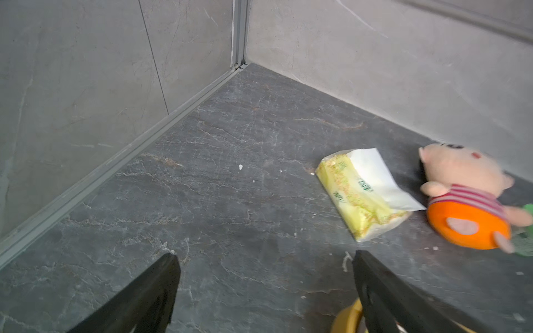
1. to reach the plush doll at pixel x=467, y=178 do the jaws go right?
Yes
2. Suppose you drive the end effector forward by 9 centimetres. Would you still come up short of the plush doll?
Yes
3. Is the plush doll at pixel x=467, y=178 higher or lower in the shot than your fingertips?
Higher
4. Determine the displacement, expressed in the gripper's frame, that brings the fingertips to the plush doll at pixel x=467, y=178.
31.9 centimetres right, 7.1 centimetres down and 18.8 centimetres forward
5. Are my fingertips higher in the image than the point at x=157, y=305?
Yes
